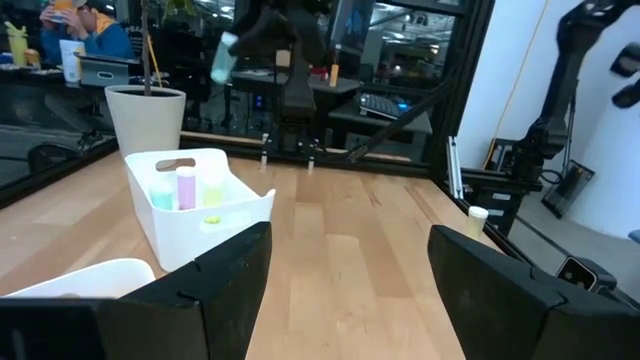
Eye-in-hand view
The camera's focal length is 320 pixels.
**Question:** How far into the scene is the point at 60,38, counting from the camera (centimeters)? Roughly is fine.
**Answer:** 188 centimeters

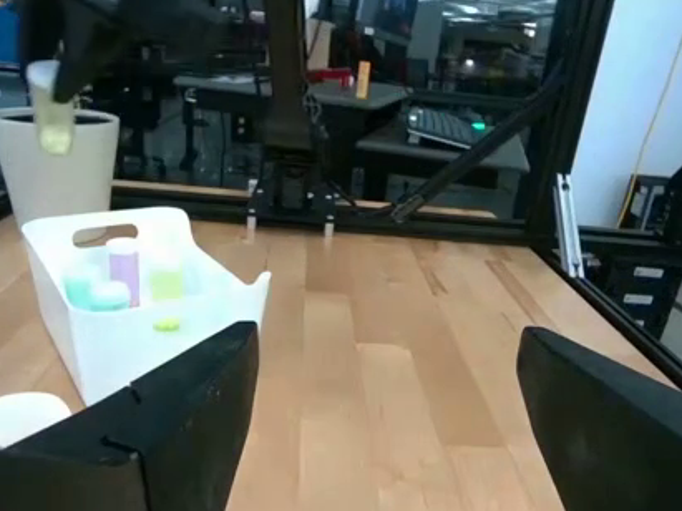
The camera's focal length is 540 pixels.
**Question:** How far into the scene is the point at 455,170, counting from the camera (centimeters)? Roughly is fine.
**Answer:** 77 centimeters

